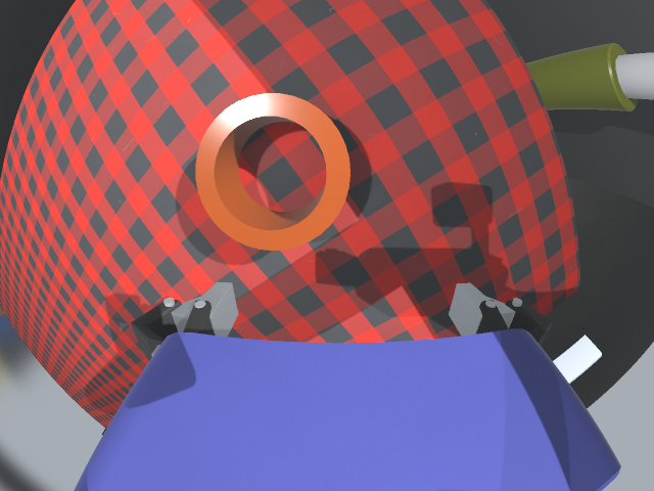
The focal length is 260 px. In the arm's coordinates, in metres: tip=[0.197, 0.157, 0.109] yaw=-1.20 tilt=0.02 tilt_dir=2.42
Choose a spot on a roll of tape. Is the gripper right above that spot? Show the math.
Roll of tape: at (231, 191)
Where the gripper would land: (341, 223)
Offset right in the image ≈ -0.084 m
Offset up in the image ≈ 0.034 m
Image right, in the arm's axes = (cos(yaw), sin(yaw)) = (cos(-1.20), sin(-1.20)) = (0.362, -0.932)
Image up, in the arm's axes = (-sin(yaw), cos(yaw)) = (0.932, 0.362)
Move = offset right × image right + offset up × image up = -0.084 × (0.362, -0.932) + 0.034 × (0.932, 0.362) = (0.001, 0.091) m
Target = tip + move = (0.197, 0.157) + (0.001, 0.091) = (0.198, 0.248) m
Length of the move = √(0.001² + 0.091²) = 0.091 m
Lined up (within 0.02 m)? 0.091 ≥ 0.02, so no
